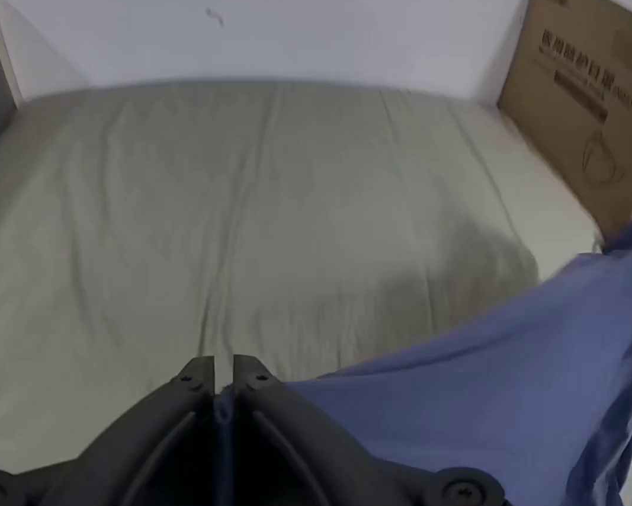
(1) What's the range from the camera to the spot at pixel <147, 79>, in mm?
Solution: The camera is 721 millimeters from the spot at pixel <147, 79>.
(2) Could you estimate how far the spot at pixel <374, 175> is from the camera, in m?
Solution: Close to 0.602 meters.
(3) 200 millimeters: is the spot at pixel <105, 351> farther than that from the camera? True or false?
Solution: True.
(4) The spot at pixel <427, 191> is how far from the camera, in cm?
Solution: The spot at pixel <427, 191> sits about 60.1 centimeters away.
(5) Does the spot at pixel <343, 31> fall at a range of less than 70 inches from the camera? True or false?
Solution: True.
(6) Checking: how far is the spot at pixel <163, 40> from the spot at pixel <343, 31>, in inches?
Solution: Looks like 18.2 inches.
